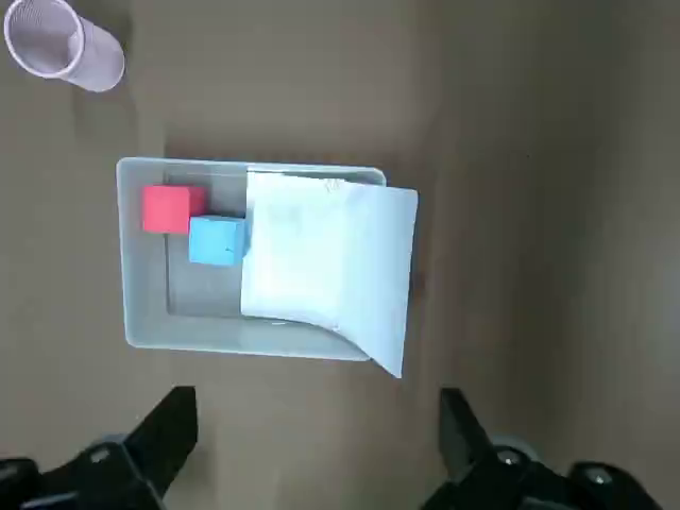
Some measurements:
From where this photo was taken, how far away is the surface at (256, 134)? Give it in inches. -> It's about 22.8 inches away.
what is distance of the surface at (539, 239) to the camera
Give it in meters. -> I'd say 0.594 meters.
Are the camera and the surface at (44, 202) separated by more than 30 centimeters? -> yes
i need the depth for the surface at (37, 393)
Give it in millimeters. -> 664 millimeters.
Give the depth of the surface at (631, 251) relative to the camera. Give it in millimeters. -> 592 millimeters from the camera.
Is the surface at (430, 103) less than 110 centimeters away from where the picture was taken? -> yes
